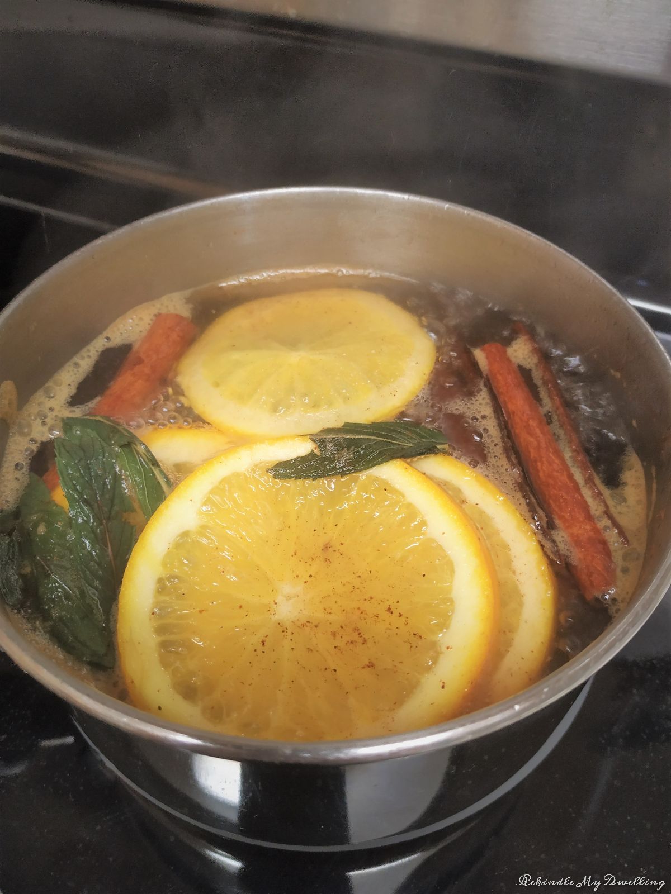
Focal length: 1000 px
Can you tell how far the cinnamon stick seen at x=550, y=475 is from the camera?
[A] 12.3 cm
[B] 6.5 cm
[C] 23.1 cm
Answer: [C] 23.1 cm
